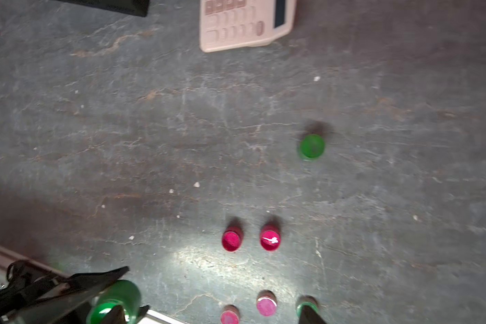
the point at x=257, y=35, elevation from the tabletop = 1.0in
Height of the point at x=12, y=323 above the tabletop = 9.9in
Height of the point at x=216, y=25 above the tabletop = 0.7in
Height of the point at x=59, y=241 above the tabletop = 0.0in
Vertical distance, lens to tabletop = 15.0in
